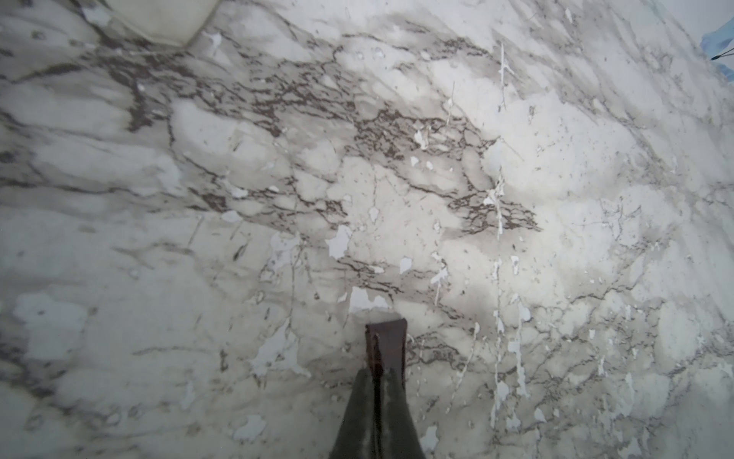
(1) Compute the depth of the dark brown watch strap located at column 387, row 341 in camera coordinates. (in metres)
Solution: 0.097 m
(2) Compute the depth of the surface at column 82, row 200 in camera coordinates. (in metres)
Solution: 0.073 m
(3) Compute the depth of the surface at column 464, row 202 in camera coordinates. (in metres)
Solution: 0.130 m
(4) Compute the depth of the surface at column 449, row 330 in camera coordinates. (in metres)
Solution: 0.116 m
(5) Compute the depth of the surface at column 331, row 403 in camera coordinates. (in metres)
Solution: 0.091 m
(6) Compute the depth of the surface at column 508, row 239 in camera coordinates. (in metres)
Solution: 0.139 m
